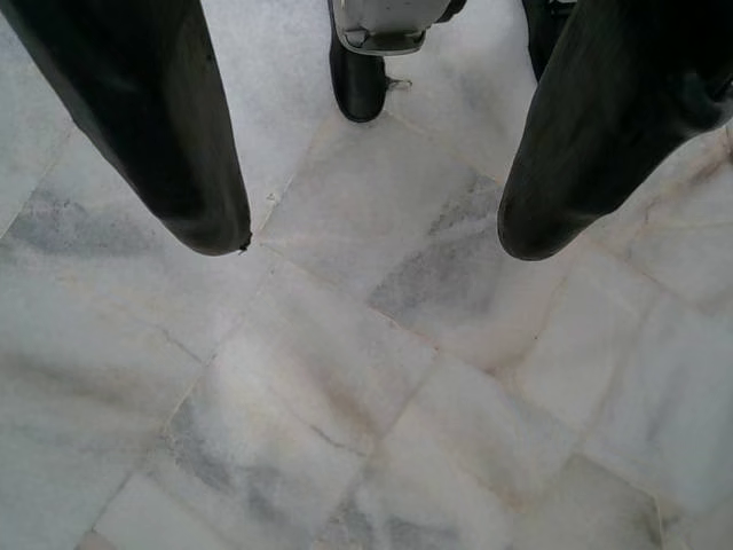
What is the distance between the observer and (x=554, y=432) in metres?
0.683

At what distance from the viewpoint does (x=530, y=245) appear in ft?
0.329

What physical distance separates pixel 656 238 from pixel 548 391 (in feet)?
0.905

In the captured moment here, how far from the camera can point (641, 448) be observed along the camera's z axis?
700mm

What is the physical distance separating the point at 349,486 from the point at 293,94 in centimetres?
56.4

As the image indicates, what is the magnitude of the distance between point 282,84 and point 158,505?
62.3 centimetres

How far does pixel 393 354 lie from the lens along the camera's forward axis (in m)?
0.652

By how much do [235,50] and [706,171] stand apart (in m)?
0.684

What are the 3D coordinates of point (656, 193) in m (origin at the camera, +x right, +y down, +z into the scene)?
(0.422, -0.134, 0.648)

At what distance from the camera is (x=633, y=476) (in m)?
0.706

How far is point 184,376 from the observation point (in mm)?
637

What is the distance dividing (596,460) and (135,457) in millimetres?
692

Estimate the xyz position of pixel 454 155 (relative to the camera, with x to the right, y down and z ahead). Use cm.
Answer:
(12.1, -17.9, 62.2)

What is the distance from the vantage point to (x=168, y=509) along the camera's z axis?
25.84 inches

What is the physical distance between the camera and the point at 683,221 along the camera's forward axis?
656mm

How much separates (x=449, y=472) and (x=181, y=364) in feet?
1.394

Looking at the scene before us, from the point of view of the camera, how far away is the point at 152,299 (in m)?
0.623

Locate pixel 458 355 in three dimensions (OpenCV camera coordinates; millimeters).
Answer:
(134, 103, 658)
